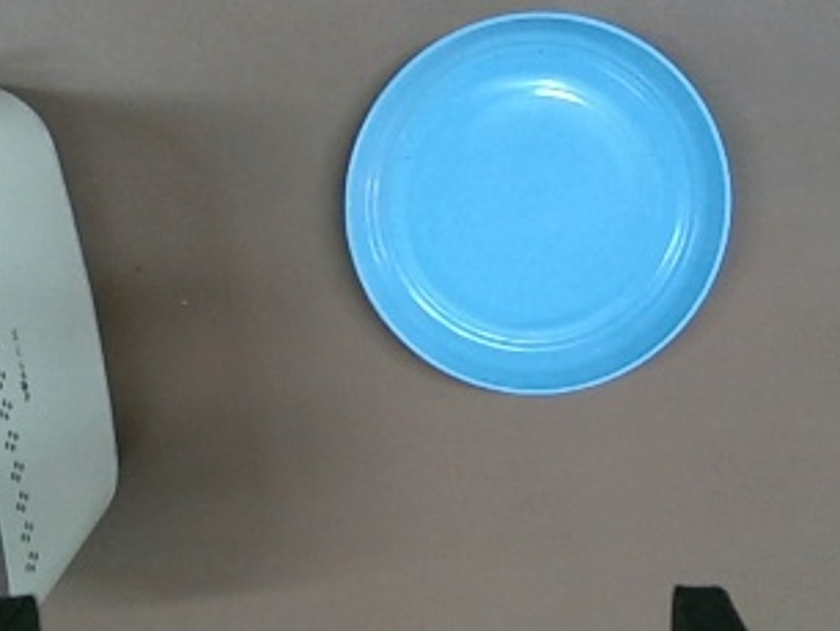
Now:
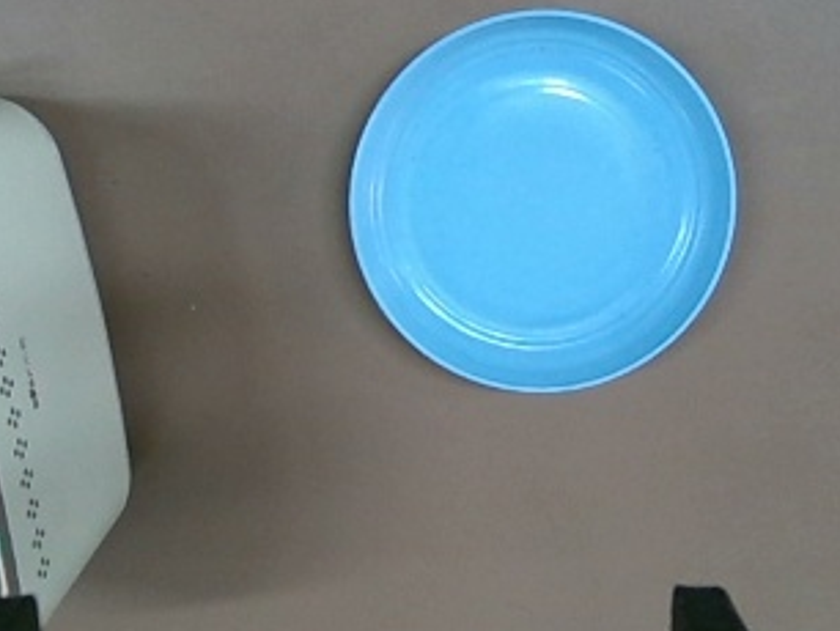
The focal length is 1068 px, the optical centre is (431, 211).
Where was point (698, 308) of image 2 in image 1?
[691, 313]
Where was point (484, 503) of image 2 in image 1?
[472, 504]
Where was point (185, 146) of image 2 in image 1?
[180, 140]
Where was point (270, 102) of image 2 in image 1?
[267, 98]
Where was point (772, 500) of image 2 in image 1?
[759, 506]
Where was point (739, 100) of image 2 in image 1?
[736, 106]
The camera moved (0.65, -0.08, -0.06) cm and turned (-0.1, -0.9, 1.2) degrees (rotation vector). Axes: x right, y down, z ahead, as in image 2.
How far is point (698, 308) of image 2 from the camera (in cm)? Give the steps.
Match in image 1: (691, 313)
Lens distortion: small
Corrected for the turn = (691, 313) rotated by (0.1, 0.9, -1.2) degrees = (711, 306)
Disparity in x = 711 - 698 = 13 px
Pixels from centre = 711 - 431 = 280 px
Depth = (focal length * move right - pixels from centre * move ahead) / disparity = (1068 * 0.65 - 280 * (-0.06)) / 13 = (694.2 - (-16.8)) / 13 = 711 / 13 = 54.7 cm
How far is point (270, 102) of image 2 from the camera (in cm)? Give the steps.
Match in image 1: (267, 98)
Lens distortion: small
Corrected for the turn = (267, 98) rotated by (0.1, 0.9, -1.2) degrees = (282, 100)
Disparity in x = 282 - 270 = 12 px
Pixels from centre = 282 - 431 = -149 px
Depth = (focal length * move right - pixels from centre * move ahead) / disparity = (1068 * 0.65 - (-149) * (-0.06)) / 12 = (694.2 - 8.94) / 12 = 685.26 / 12 = 57.1 cm
